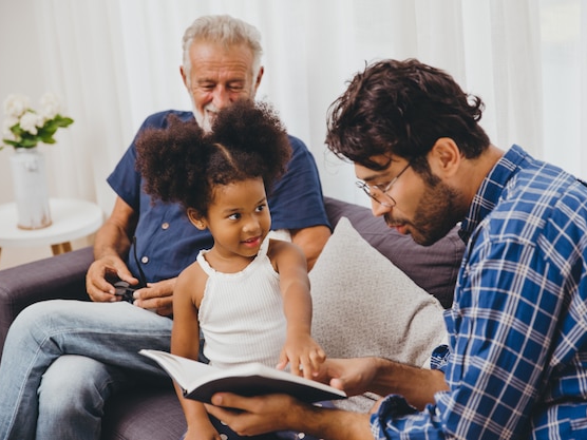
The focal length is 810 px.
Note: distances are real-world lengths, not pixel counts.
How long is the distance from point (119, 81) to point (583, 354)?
2430 millimetres

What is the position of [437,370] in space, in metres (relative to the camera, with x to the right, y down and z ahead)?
(0.29, 0.30, 1.63)

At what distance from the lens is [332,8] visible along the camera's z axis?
2.43 meters

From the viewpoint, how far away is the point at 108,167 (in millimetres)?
3425

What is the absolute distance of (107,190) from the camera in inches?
137

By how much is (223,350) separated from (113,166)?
1.77m

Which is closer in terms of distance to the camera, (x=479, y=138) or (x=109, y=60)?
(x=479, y=138)

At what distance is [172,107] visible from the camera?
10.1 ft

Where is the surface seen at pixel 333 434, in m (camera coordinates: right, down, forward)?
(0.07, 0.40, 1.50)

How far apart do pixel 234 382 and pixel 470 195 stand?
20.6 inches

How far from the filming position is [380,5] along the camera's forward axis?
90.6 inches

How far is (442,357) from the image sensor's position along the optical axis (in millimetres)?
1689

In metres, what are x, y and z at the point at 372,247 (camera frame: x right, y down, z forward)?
(0.20, 0.07, 2.10)

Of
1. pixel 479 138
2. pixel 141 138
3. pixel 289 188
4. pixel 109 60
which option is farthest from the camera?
pixel 109 60

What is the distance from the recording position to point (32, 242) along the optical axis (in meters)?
3.04

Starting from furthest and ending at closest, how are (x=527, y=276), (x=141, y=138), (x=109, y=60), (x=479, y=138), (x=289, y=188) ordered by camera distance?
(x=109, y=60)
(x=289, y=188)
(x=141, y=138)
(x=479, y=138)
(x=527, y=276)

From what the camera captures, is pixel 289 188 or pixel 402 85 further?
pixel 289 188

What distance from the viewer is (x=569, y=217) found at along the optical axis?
1240 millimetres

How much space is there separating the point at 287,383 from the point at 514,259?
1.43 feet

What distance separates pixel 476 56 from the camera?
207 cm

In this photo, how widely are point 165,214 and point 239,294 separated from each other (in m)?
0.71

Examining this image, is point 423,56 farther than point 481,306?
Yes

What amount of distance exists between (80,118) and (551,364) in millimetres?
2713
